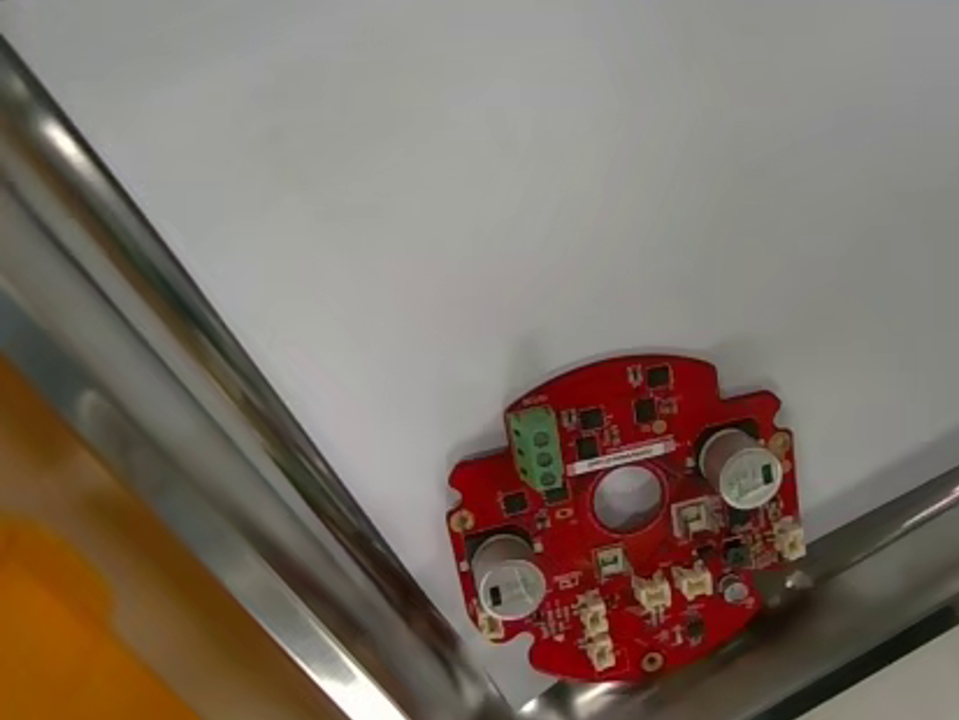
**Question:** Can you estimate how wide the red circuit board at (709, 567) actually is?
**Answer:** About 3.6 inches

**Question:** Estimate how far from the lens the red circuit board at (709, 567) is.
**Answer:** About 9.5 inches

